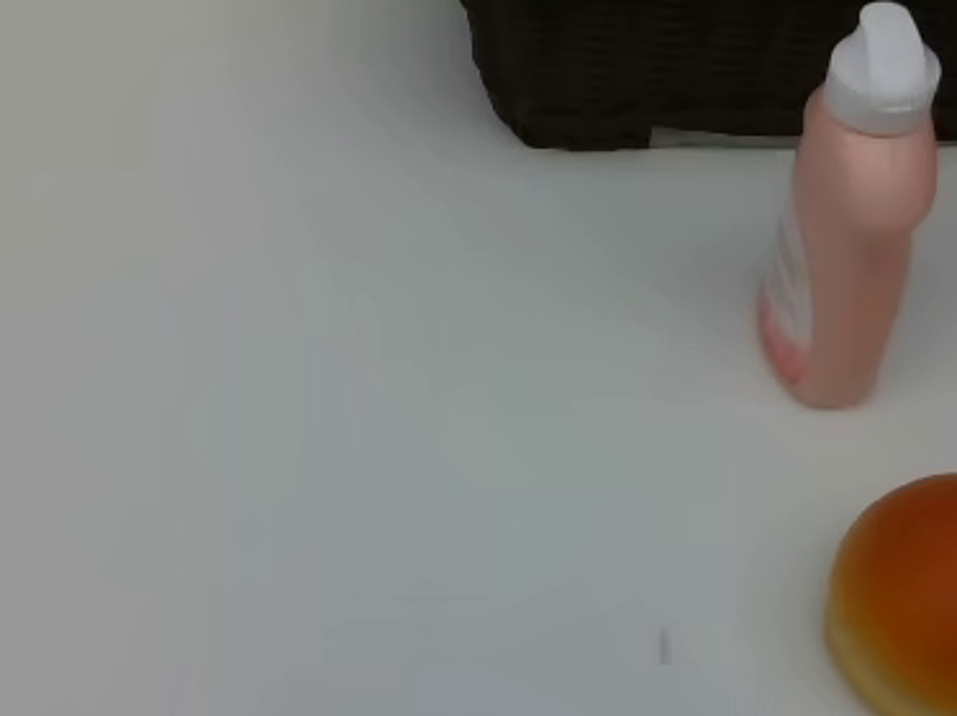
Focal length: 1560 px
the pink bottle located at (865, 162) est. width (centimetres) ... 3.5
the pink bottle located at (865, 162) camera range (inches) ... 16.1
